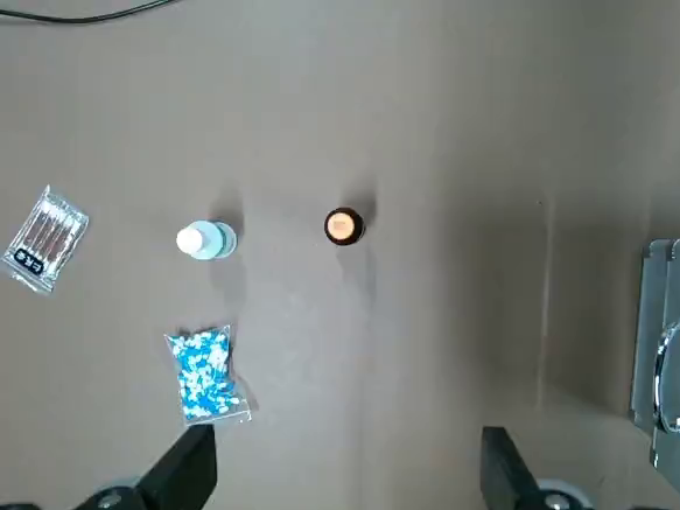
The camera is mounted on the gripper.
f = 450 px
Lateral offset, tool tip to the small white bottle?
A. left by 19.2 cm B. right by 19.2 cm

A.

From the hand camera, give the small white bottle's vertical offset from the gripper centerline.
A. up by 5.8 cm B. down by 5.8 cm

A.

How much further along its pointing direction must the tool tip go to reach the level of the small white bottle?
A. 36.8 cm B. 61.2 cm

A.

